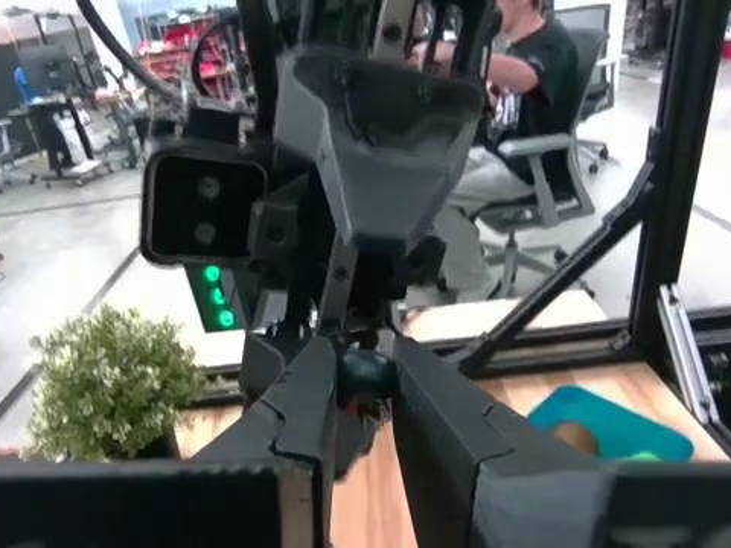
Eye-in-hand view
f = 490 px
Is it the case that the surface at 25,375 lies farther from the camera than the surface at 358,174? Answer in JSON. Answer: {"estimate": true}
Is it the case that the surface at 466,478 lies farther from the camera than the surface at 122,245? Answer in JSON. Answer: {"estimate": false}
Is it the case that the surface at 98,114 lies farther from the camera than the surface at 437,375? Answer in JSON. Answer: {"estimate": true}
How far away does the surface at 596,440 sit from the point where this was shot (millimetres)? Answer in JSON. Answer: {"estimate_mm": 506}
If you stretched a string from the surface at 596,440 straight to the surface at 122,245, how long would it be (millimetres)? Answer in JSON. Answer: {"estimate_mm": 3798}
